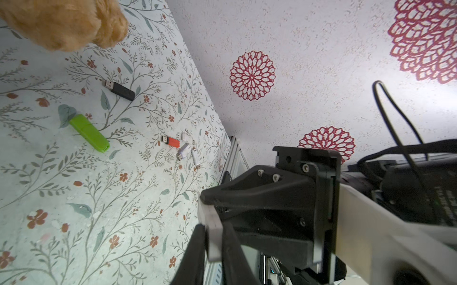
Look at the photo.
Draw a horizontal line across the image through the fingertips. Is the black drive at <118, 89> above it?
Yes.

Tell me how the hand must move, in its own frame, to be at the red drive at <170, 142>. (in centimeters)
Shift 10.7 cm left, 7.9 cm down and 26.4 cm forward.

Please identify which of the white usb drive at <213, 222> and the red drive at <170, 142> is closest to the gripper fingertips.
The nearer one: the white usb drive.

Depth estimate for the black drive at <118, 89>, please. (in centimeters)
Roughly 27.4 cm.

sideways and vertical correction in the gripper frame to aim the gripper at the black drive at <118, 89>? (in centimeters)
You'd move 16.9 cm left and 3.8 cm up.

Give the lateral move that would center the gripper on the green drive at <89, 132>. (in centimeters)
From here, 17.9 cm left.

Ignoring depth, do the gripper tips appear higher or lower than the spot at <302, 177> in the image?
In the image, the gripper tips appear lower than the spot at <302, 177>.

